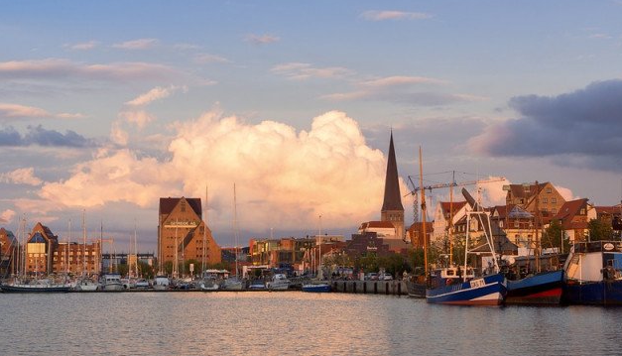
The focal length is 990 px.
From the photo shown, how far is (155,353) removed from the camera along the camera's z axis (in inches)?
2540

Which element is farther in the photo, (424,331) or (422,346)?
(424,331)

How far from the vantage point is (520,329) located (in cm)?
7957

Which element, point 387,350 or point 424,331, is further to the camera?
point 424,331

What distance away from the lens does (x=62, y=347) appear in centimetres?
6931

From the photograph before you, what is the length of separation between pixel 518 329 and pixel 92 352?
3415 cm

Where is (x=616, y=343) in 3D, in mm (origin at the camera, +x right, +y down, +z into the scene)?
(20269, 10994, 66227)

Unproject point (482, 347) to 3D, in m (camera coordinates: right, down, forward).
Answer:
(11.29, 11.16, 65.42)

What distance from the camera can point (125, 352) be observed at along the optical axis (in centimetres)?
6539

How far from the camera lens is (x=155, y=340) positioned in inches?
2964

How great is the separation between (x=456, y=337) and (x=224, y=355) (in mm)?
19148

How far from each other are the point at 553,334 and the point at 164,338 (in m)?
29.7

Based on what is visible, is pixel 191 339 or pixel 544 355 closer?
pixel 544 355

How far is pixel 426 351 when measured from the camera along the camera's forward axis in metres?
63.9

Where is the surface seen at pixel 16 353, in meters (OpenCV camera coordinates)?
(-19.72, 11.75, 65.69)

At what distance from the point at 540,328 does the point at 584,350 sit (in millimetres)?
17669

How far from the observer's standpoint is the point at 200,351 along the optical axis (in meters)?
66.3

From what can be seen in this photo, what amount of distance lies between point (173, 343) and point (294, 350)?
1125cm

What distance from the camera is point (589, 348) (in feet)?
209

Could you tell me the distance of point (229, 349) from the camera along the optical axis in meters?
67.5

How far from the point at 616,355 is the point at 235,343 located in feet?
88.6
